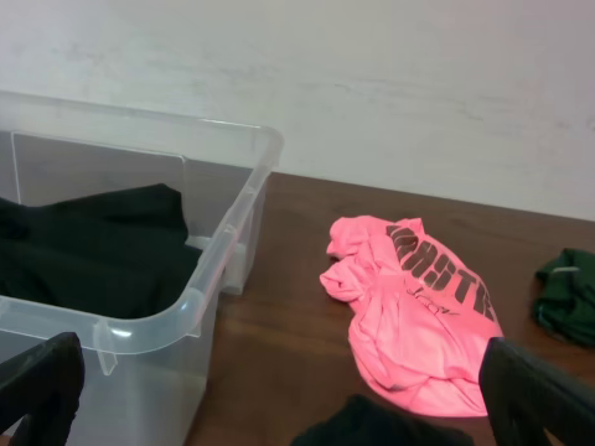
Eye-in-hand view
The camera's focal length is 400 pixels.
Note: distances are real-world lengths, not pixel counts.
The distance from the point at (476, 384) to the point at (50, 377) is 10.8 in.
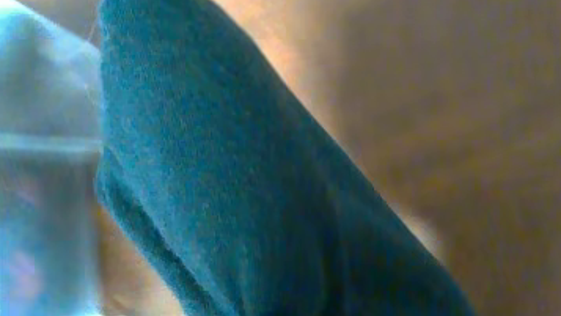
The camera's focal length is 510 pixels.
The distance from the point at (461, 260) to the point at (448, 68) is 3.6 in.
